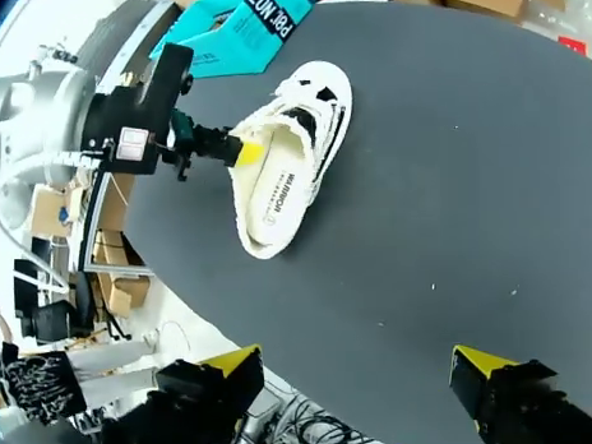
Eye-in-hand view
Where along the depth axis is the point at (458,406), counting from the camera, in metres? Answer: 0.214 m
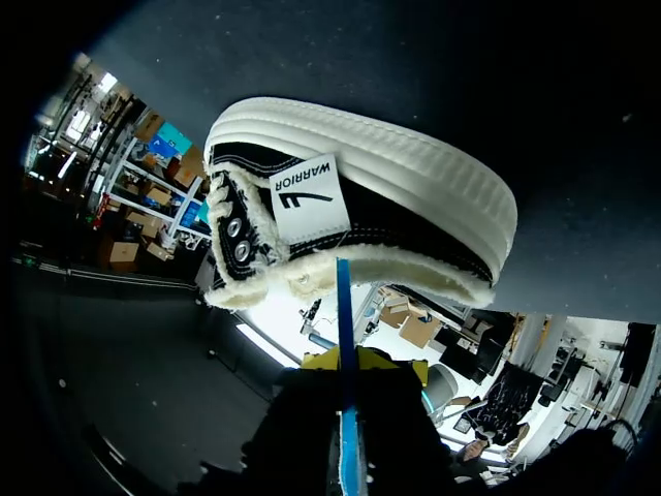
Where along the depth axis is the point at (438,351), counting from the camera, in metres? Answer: 2.783 m
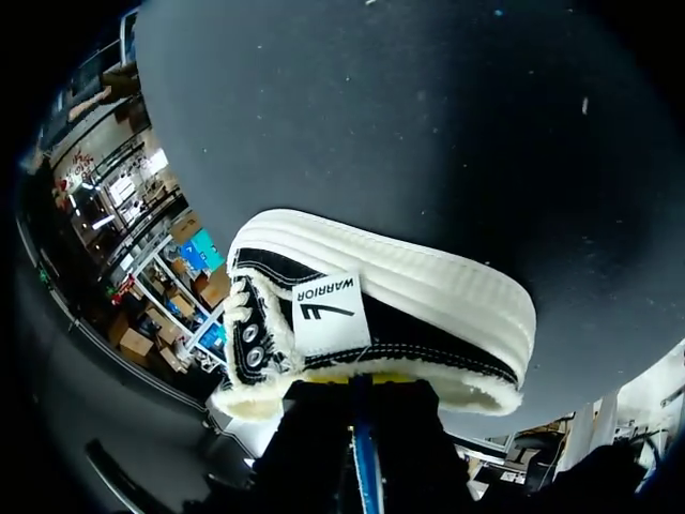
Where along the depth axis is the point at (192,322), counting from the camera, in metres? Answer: 2.268 m
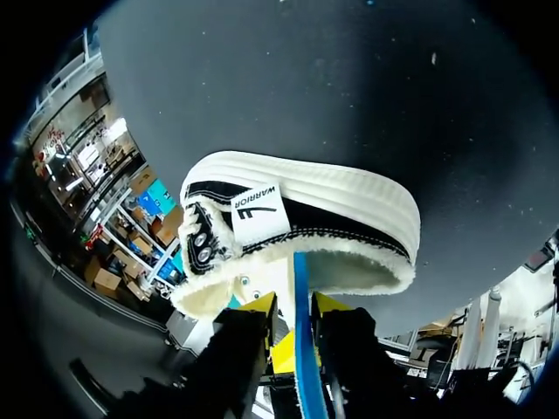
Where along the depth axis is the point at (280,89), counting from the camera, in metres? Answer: 0.086 m
